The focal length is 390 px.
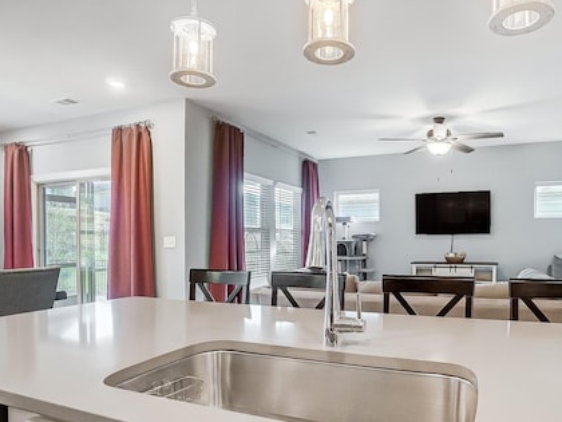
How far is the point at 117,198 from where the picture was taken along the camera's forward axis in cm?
447

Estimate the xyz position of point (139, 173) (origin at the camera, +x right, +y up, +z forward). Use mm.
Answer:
(-1420, 378, 4321)

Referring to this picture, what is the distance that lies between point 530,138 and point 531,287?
4.69 metres

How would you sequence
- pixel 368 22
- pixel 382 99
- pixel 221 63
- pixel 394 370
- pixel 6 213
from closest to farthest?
pixel 394 370
pixel 368 22
pixel 221 63
pixel 382 99
pixel 6 213

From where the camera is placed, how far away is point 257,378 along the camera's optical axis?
46.1 inches

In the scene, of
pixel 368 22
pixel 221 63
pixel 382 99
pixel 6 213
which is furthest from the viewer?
pixel 6 213

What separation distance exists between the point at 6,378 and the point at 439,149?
4251 mm

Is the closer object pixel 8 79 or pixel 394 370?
pixel 394 370

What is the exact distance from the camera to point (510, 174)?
5663 mm

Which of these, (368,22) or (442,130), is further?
(442,130)

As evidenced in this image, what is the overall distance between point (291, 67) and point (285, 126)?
5.83ft

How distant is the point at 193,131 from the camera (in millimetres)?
4278

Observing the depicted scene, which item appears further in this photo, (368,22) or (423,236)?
(423,236)

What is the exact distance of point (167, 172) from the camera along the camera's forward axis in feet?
14.0

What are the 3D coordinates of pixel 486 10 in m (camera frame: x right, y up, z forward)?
(1.26, 1.23, 2.26)

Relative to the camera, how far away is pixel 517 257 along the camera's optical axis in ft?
18.2

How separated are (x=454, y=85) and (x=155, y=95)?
9.39 ft

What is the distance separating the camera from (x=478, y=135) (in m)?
3.99

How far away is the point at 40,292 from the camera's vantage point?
2975 mm

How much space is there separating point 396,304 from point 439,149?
2278mm

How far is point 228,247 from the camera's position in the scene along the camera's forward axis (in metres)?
4.56

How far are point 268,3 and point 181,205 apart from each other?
2309 mm

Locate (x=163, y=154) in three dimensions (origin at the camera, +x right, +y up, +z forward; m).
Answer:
(-1.17, 0.57, 4.28)
